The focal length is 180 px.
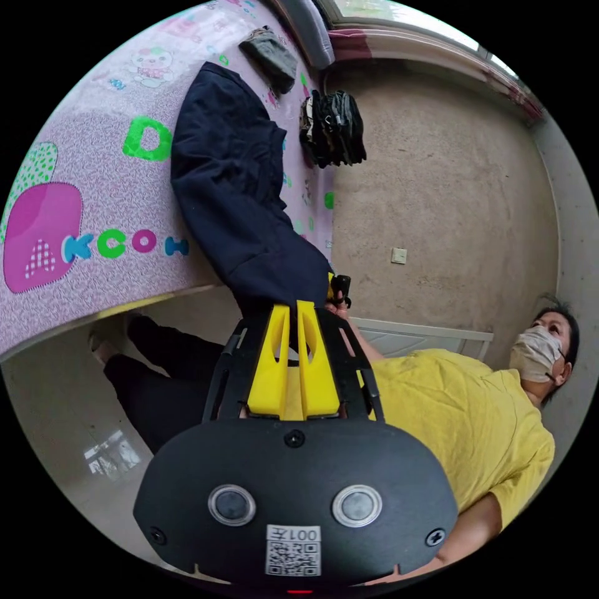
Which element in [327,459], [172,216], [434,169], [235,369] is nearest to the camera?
[327,459]

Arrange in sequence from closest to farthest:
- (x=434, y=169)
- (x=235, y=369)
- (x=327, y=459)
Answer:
(x=327, y=459)
(x=235, y=369)
(x=434, y=169)

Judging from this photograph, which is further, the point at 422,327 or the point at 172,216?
the point at 422,327

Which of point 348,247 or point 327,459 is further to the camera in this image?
point 348,247

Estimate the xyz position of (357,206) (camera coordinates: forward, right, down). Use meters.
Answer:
(1.060, 0.377, -0.668)

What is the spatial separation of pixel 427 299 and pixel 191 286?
1.363 m

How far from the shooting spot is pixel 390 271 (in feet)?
3.650

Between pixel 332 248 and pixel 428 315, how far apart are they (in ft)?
2.858

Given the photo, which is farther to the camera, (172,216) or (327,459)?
(172,216)

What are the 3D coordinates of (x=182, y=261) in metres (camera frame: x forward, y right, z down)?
(0.264, -0.214, -0.076)

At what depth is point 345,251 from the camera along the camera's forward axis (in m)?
1.178

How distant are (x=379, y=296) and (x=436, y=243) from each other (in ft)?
1.839

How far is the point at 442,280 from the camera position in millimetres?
1010

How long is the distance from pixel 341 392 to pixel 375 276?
121.6 centimetres

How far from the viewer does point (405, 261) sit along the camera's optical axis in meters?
1.061

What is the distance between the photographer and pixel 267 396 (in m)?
0.065

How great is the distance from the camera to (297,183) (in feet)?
2.370

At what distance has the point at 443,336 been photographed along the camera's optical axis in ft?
3.595

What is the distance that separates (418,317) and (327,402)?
4.478 feet

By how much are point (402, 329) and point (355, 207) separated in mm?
943

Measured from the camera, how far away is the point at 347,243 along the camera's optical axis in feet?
3.788

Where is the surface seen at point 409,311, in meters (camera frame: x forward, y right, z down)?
(1.145, 0.776, 0.057)

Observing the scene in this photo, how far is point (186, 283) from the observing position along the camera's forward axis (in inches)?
10.98
